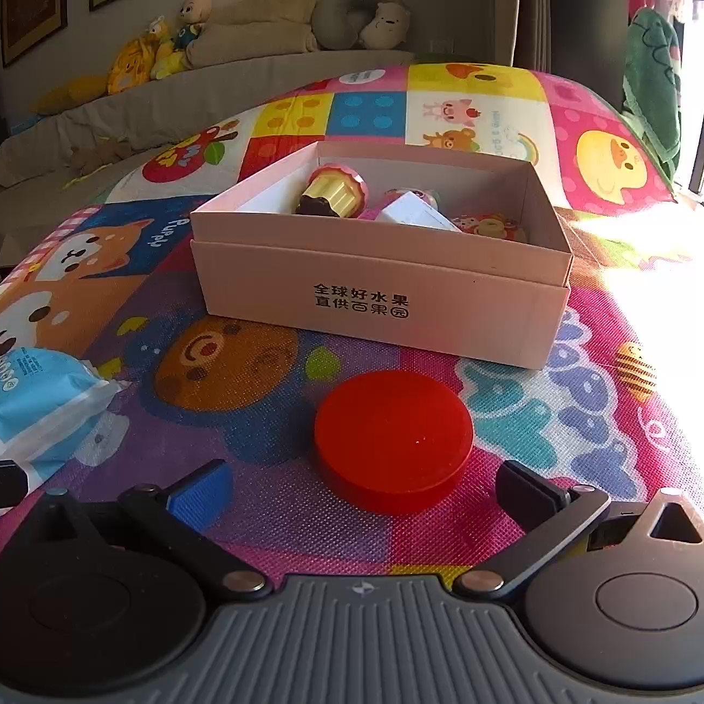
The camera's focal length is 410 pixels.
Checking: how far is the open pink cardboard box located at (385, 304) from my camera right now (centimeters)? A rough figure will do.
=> 20
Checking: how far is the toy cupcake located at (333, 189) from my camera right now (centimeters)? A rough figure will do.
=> 30
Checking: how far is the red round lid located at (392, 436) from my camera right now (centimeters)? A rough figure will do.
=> 15
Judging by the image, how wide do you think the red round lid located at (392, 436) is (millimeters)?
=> 62
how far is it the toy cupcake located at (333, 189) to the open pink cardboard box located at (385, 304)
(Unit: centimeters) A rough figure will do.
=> 16
